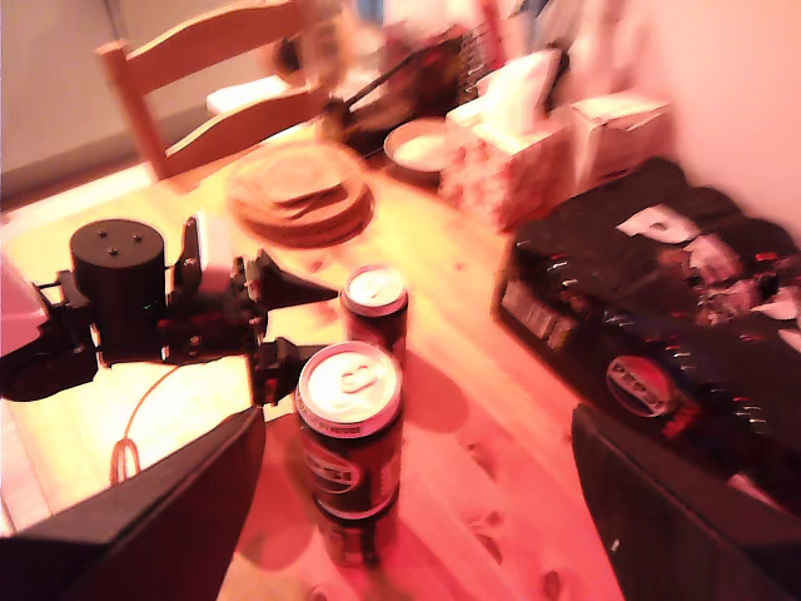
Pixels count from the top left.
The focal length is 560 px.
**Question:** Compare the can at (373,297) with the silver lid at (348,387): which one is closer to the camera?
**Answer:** The silver lid

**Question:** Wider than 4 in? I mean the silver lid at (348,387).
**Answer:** No

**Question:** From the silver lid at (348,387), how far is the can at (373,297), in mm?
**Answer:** 202 mm

